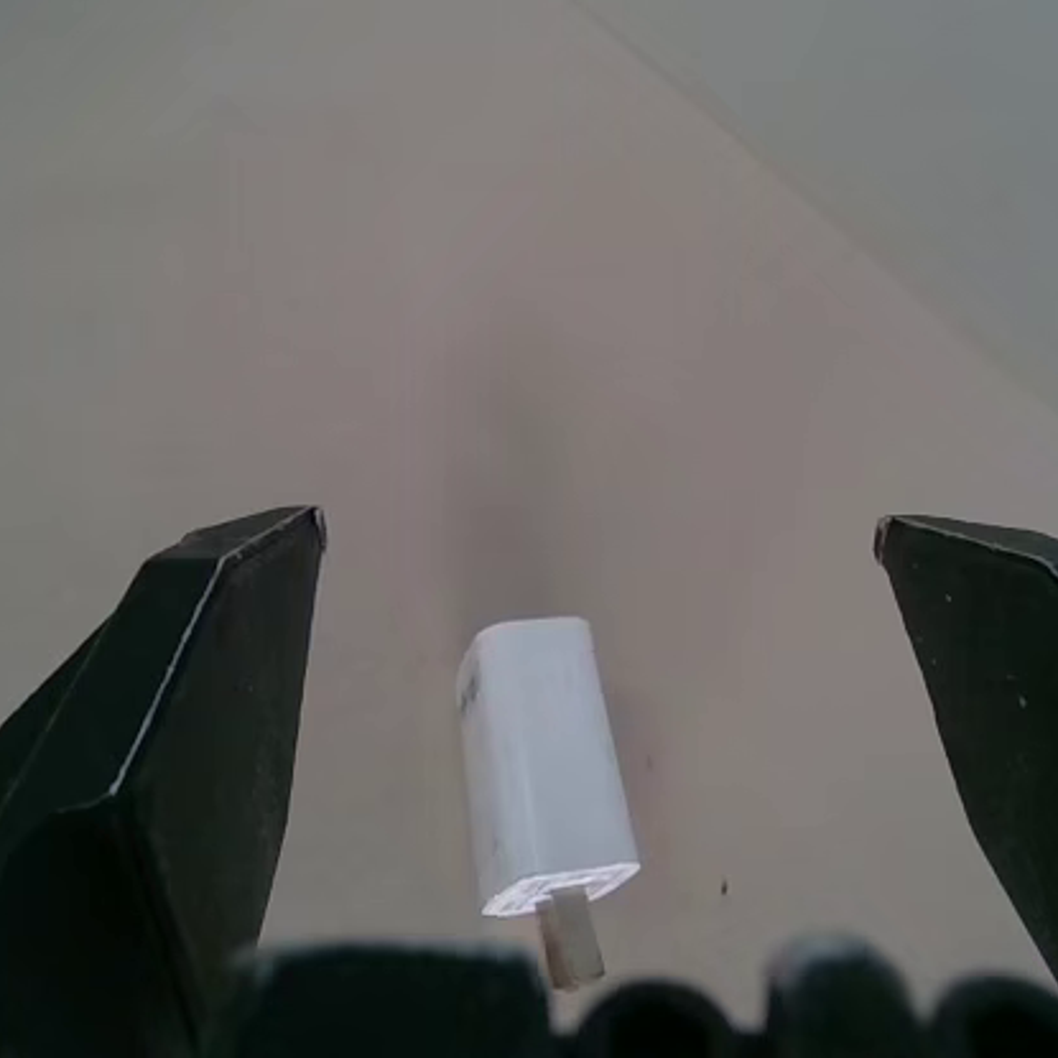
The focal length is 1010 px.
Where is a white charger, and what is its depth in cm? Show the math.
Location: (544, 799)
Edge pixels: (466, 814), (626, 793)
Apparent size = √((626 - 466)² + (814 - 793)²) = 161 px
Real size ≈ 3.0 cm
Distance = focal length · real size / apparent size = 1010 · 3.0 / 161 = 18.8 cm
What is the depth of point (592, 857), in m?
0.17
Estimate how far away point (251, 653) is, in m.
0.08
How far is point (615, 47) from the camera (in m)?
0.35
